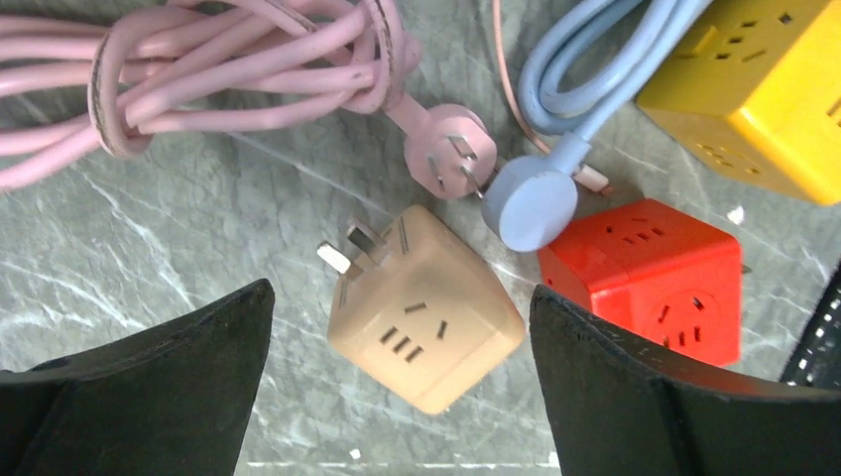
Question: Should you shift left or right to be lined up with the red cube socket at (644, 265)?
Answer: Right.

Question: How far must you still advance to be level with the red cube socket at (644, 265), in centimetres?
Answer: 1.2 centimetres.

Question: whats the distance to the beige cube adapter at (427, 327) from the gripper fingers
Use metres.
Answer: 0.018 metres.

